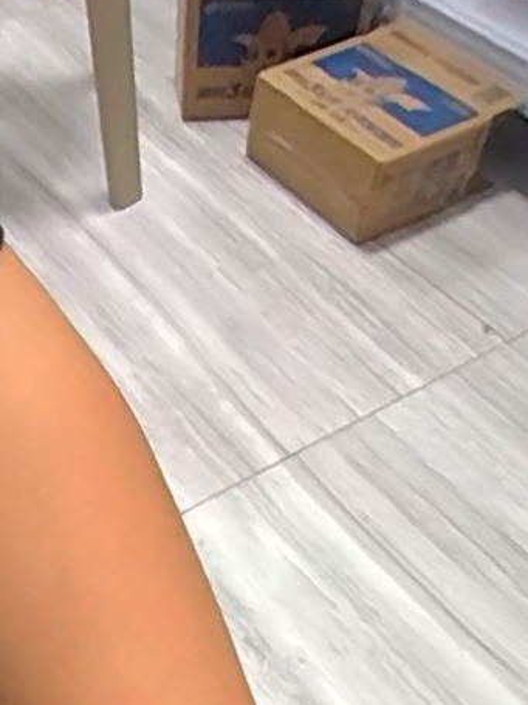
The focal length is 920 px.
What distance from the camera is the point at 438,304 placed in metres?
0.920

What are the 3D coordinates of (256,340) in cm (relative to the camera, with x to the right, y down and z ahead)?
(-0.9, -0.8, 86.1)

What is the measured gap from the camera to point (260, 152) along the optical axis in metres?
1.067

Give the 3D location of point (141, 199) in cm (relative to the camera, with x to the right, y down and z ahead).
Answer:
(-13.0, -15.6, 99.0)

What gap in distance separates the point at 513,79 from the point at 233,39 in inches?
11.60

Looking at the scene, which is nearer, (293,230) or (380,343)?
(380,343)

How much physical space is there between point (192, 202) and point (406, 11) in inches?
12.41

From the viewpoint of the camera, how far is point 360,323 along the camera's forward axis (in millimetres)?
892

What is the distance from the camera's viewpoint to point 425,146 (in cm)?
95.4

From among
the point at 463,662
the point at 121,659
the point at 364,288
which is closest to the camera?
the point at 121,659

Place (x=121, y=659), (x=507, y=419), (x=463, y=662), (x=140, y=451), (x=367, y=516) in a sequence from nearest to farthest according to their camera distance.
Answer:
(x=121, y=659), (x=140, y=451), (x=463, y=662), (x=367, y=516), (x=507, y=419)

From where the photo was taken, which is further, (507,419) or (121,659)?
(507,419)

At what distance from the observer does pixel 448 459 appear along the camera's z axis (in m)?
0.784

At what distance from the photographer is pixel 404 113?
0.975 metres

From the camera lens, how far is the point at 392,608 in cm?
66.8

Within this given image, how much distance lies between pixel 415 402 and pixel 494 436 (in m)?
0.071

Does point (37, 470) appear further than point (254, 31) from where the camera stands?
No

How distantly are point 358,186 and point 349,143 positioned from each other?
0.047 metres

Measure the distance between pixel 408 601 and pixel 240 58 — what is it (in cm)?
65.5

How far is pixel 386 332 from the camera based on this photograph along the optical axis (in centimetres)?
88.7

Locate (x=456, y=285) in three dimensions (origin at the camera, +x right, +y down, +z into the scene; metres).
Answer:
(0.182, -0.059, 0.947)

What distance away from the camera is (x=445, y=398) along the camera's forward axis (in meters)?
0.830

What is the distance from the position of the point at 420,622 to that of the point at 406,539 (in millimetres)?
73
